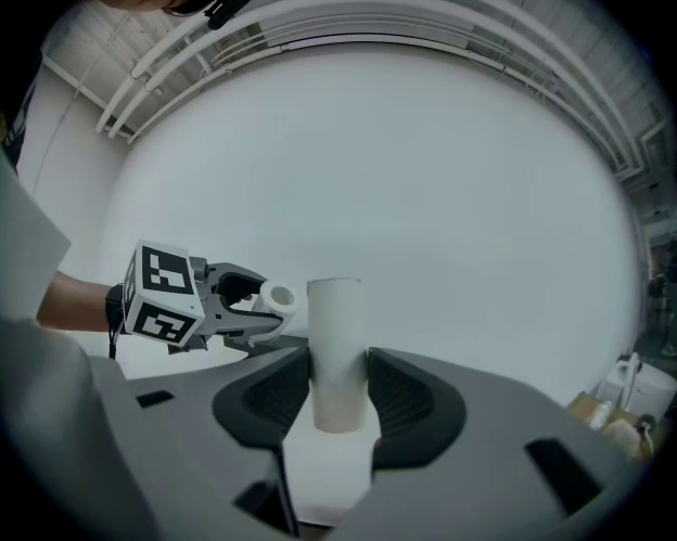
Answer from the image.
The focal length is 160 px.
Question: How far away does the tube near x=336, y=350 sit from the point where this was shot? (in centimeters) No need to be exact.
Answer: 11 cm

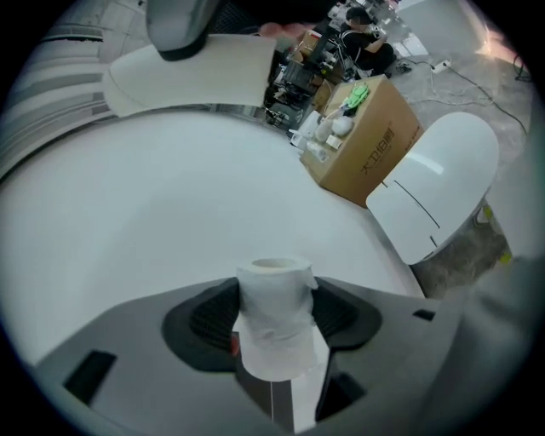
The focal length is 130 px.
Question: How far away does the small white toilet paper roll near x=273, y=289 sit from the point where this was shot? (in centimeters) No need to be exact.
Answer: 7 cm

